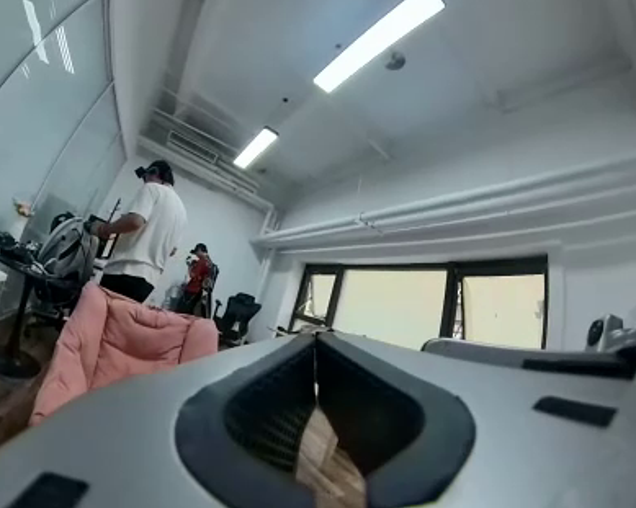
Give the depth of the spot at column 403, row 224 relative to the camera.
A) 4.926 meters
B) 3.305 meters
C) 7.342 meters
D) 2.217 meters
D) 2.217 meters

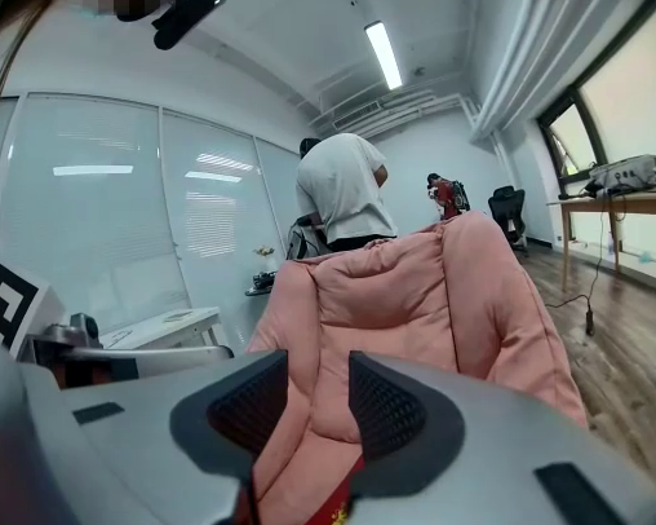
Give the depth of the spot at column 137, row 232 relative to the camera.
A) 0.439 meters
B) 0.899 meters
B) 0.899 meters

